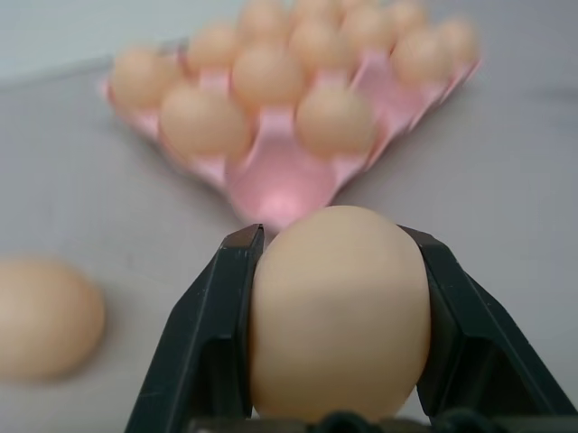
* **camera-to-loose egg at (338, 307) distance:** 64 millimetres.
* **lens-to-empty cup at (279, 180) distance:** 175 millimetres.
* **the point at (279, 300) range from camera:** 66 millimetres.
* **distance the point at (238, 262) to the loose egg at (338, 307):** 22 millimetres.
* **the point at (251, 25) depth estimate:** 217 millimetres.
